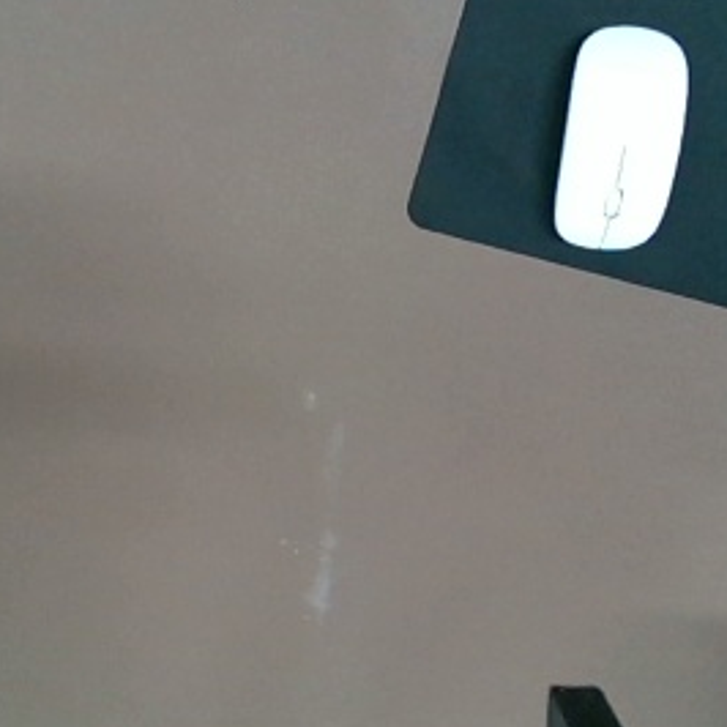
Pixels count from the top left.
Please tell me how long the mouse is.
Answer: 11.0 centimetres.
For my lab report, what is the width of the mouse?
Answer: 5.7 centimetres.
